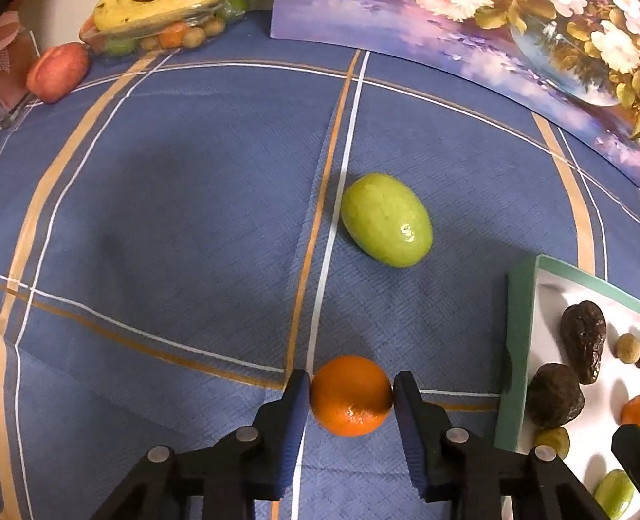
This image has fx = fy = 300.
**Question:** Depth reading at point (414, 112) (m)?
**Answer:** 0.20 m.

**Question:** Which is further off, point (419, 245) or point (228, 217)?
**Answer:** Point (228, 217).

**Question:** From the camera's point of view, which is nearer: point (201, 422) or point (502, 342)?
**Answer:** Point (201, 422).

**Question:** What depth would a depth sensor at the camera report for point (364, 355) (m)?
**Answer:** 0.14 m.

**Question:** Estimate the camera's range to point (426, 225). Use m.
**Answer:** 0.14 m.

